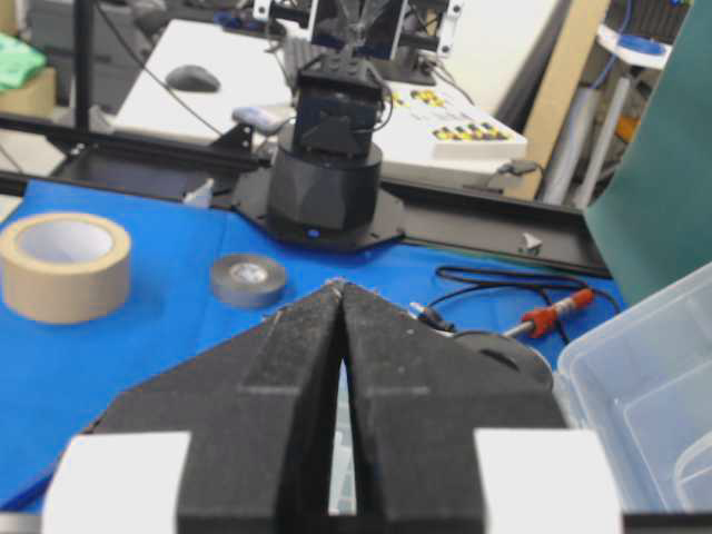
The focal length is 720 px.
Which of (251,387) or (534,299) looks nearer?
(251,387)

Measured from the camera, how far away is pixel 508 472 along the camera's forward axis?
0.078 m

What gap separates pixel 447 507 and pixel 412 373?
0.026 m

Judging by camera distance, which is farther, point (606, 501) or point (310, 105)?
point (310, 105)

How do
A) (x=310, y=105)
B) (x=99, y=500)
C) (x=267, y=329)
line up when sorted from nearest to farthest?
(x=99, y=500) → (x=267, y=329) → (x=310, y=105)

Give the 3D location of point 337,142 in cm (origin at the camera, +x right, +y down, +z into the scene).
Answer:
(-1.3, -13.1, 70.4)

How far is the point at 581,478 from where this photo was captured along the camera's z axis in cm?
7.7

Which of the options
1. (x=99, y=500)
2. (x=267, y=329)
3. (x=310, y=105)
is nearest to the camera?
(x=99, y=500)

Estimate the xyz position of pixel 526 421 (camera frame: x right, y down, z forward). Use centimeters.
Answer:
(2.0, 1.7, 8.4)

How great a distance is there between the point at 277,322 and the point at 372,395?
43 mm

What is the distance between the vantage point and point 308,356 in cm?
10.9

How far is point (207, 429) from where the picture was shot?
0.083m

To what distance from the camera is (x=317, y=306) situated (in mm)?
138

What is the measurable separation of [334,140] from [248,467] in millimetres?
643

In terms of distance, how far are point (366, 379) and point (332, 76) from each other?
23.73 inches

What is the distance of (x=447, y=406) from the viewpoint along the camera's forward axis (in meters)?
0.087

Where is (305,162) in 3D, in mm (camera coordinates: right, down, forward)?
(-45, -113, 712)

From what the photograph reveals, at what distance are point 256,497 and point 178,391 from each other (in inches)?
0.91

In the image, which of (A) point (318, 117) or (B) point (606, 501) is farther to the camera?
(A) point (318, 117)

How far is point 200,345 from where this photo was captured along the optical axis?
583 mm

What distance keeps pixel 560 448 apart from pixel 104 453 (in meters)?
0.050

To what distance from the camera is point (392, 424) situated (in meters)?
0.084

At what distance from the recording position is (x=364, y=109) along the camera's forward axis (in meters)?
0.678
